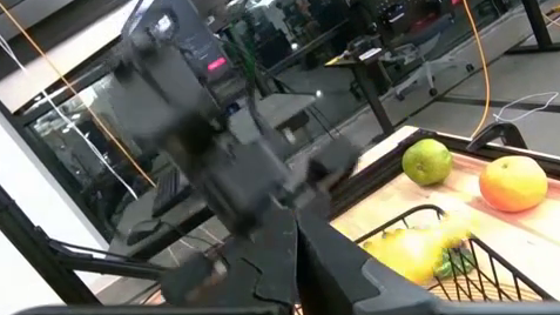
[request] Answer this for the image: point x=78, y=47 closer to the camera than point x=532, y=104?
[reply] No
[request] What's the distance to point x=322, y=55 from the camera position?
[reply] 3.75 m
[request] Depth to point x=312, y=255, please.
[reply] 0.08 m
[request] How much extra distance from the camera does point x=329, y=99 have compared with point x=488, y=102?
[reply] 1.02 m
